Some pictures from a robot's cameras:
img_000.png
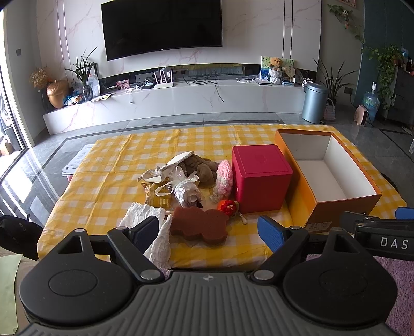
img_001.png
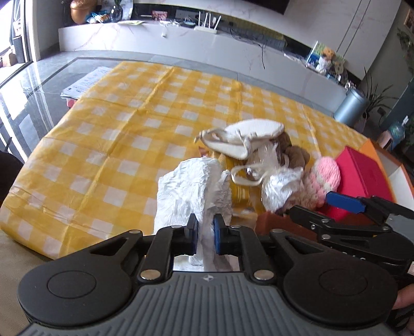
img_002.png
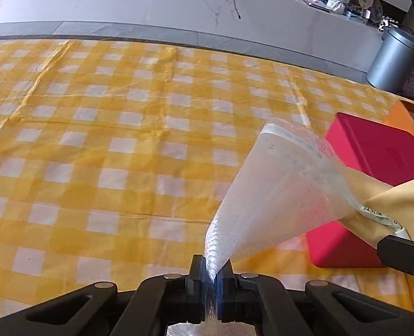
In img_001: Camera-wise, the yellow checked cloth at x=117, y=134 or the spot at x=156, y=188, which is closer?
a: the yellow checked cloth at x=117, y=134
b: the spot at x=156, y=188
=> b
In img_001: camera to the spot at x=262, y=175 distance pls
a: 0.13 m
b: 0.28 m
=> b
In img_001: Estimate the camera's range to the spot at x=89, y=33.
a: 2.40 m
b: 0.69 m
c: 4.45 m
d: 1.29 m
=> d
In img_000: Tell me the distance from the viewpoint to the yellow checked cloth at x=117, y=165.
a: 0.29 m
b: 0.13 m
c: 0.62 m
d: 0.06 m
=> c
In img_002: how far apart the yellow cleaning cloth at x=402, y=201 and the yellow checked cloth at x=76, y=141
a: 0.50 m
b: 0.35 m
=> b
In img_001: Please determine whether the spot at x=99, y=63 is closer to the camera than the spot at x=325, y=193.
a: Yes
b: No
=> b
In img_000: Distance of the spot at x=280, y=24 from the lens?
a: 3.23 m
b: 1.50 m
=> b
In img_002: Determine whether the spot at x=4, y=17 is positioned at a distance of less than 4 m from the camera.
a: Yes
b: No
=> a
